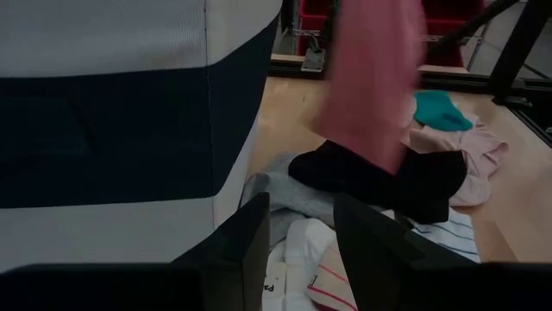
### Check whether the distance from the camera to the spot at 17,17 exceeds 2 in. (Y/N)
Y.

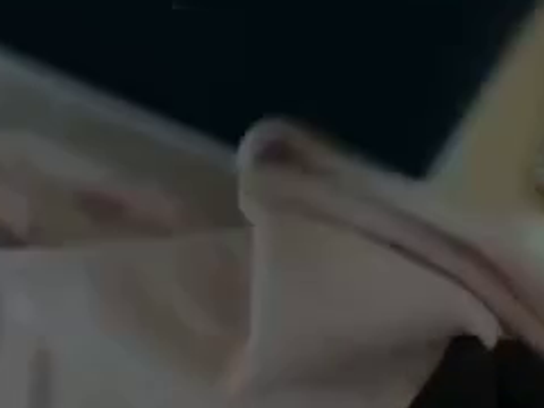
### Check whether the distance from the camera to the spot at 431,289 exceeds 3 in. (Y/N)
Y.

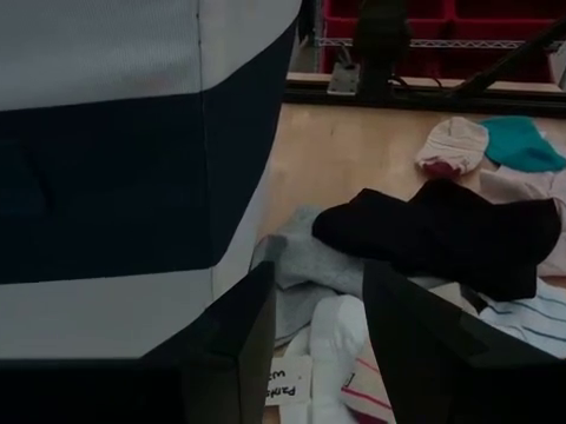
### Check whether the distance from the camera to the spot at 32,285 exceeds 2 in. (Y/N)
Y.

